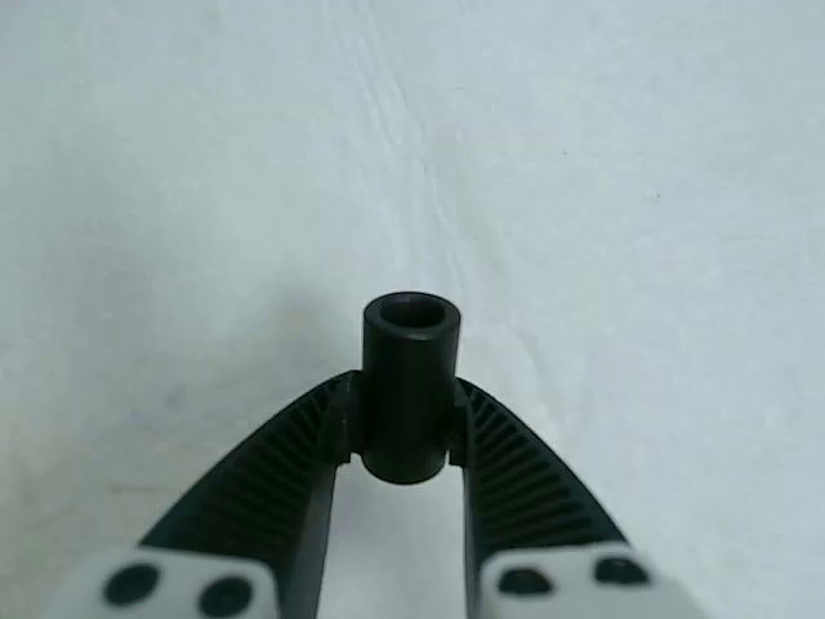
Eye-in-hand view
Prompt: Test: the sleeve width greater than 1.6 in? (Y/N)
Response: N.

